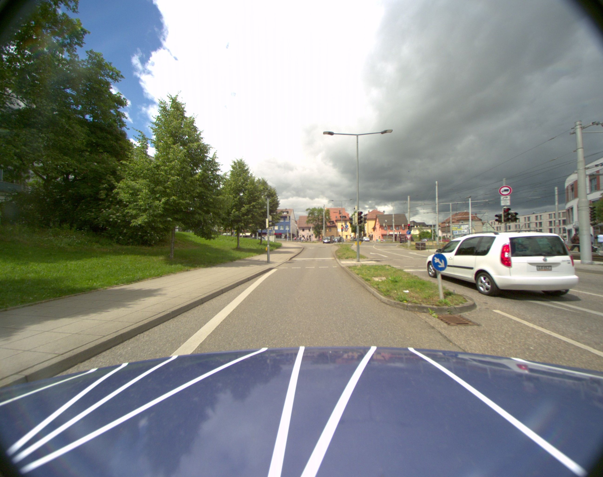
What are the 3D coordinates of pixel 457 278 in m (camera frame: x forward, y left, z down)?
(6.44, -4.69, 1.16)

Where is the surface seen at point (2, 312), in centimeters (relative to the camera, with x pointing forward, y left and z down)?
(443, 627, 149)

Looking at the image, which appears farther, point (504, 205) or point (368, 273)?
point (504, 205)

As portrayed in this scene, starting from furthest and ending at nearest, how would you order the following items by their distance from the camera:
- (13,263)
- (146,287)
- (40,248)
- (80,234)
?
1. (80,234)
2. (40,248)
3. (13,263)
4. (146,287)

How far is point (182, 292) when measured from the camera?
6294mm

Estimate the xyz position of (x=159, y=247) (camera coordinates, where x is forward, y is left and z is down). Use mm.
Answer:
(16384, 11042, 470)

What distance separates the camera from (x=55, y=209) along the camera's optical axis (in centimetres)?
1523

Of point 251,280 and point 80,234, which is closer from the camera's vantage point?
point 251,280

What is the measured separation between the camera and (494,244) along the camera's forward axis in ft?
17.9

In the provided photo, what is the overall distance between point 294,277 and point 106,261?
888 cm

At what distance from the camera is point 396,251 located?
26206 millimetres

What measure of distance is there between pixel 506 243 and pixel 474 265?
884 mm

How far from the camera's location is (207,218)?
36.4ft

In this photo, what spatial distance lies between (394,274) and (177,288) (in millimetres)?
8261

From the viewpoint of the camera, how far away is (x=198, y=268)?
35.4ft

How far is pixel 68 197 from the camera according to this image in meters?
16.6

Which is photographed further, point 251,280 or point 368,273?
point 368,273

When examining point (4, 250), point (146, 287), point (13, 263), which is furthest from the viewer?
point (4, 250)

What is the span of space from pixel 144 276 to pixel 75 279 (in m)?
1.78

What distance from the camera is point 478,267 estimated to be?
554 cm

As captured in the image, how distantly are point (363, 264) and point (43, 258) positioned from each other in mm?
16505

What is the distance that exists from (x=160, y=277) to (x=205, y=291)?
3.04 m

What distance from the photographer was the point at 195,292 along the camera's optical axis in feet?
20.9
